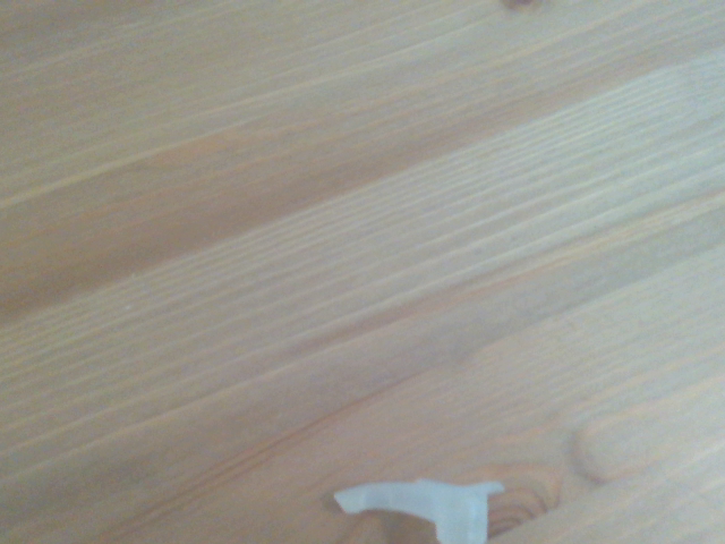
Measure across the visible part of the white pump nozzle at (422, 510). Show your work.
Real span ≈ 4.0 cm
Opposite edges: (341, 508), (489, 513)
Apparent span = √((489 − 341)² + (513 − 508)²) = 148 px
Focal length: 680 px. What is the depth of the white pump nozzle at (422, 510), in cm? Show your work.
Depth = focal length × real span / apparent span = 680 × 4.0 / 148 = 18.4 cm
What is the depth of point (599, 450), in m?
0.190
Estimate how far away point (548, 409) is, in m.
0.193
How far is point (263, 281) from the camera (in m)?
0.202
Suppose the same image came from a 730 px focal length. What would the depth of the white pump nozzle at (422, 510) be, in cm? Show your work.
Depth = focal length × real span / apparent span = 730 × 4.0 / 148 = 19.7 cm
